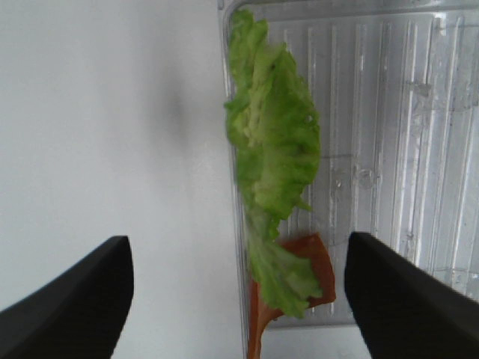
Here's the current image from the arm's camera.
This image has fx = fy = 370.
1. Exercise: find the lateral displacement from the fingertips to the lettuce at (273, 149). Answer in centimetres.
Something like 1.8 cm right.
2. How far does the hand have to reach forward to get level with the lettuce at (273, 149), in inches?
The lettuce at (273, 149) is 2.5 in ahead.
